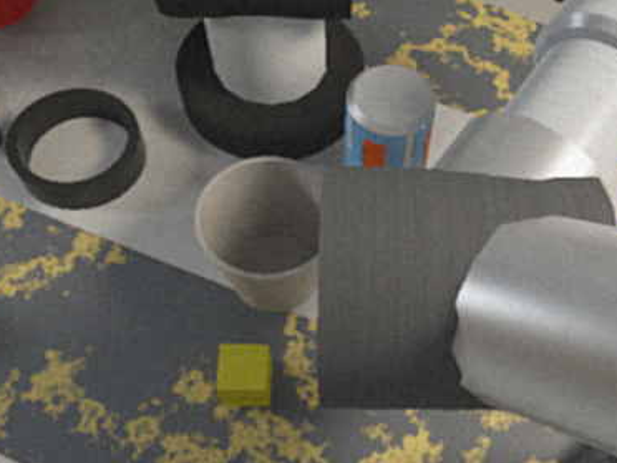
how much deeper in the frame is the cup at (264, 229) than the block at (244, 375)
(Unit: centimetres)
Roughly 8 centimetres
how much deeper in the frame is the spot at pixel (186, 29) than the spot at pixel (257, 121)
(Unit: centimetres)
Roughly 10 centimetres
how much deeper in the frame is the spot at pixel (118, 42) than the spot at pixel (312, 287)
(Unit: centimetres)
Roughly 15 centimetres
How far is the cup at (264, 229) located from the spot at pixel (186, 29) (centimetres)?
Roughly 21 centimetres
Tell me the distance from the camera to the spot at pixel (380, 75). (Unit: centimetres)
Roughly 46 centimetres
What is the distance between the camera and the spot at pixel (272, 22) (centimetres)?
Roughly 51 centimetres
